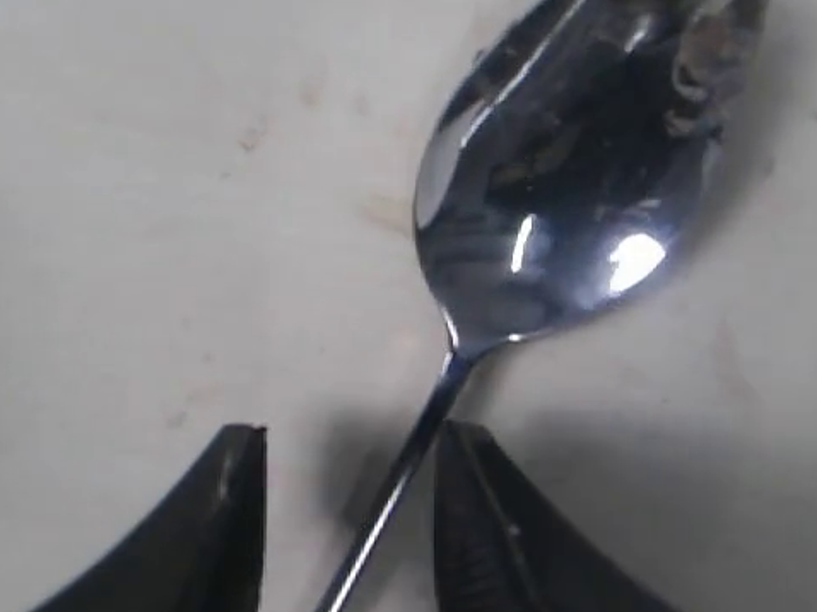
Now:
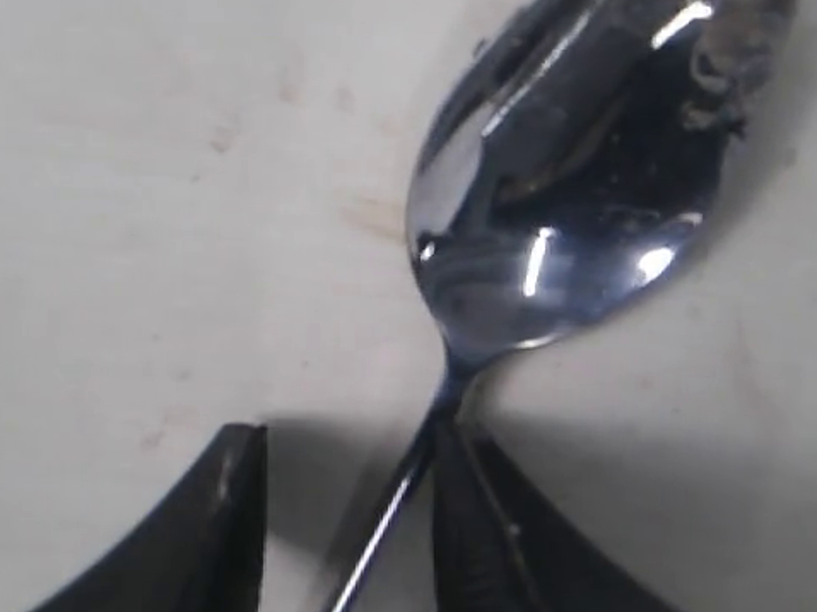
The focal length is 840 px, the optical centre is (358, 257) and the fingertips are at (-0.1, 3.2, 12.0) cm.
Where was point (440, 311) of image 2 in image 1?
[444, 302]
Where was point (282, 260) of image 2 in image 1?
[300, 256]
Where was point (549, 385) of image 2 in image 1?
[546, 374]
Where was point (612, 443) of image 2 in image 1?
[605, 432]
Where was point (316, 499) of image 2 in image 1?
[324, 480]
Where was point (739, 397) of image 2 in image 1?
[722, 389]
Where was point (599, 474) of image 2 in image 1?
[590, 460]
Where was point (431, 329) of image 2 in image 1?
[436, 317]
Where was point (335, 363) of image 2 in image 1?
[345, 353]
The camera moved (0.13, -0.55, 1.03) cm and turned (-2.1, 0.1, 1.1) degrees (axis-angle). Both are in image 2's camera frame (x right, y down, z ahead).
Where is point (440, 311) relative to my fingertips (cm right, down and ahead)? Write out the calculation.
In image 1: (444, 302)
Lens distortion: small
With the camera's turn undone = (444, 302) rotated by (2.1, -0.1, -1.1) degrees = (443, 270)
Parallax in y = 270 - 311 = -41 px
Pixels from centre = 270 - 257 = 13 px
Depth = (focal length * move down - pixels from centre * move ahead) / parallax = (840 * (-0.55) - 13 * 1.03) / (-41) = (-462 - 13.39) / (-41) = -475.39 / (-41) = 11.6 cm
Right of the camera = (x - centre x) * depth / focal length = (440 - 358) * 11.6 / 840 = 1.1 cm
Down from the camera = (y - centre y) * depth / focal length = (311 - 257) * 11.6 / 840 = 0.7 cm
From the fingertips = (right, down, depth) - fingertips = (1.1, 0.7, 11.6) - (-0.1, 3.2, 12.0) = (1.2, -2.5, -0.4) cm
Between the fingers? no
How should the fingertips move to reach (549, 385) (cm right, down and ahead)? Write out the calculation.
In image 1: (546, 374)
Lens distortion: small
With the camera's turn undone = (546, 374) rotated by (2.1, -0.1, -1.1) degrees = (546, 339)
Parallax in y = 339 - 385 = -46 px
Pixels from centre = 339 - 257 = 82 px
Depth = (focal length * move down - pixels from centre * move ahead) / parallax = (840 * (-0.55) - 82 * 1.03) / (-46) = (-462 - 84.46) / (-46) = -546.46 / (-46) = 11.9 cm
Right of the camera = (x - centre x) * depth / focal length = (549 - 358) * 11.9 / 840 = 2.7 cm
Down from the camera = (y - centre y) * depth / focal length = (385 - 257) * 11.9 / 840 = 1.8 cm
From the fingertips = (right, down, depth) - fingertips = (2.7, 1.8, 11.9) - (-0.1, 3.2, 12.0) = (2.8, -1.4, -0.1) cm
Between the fingers? maybe
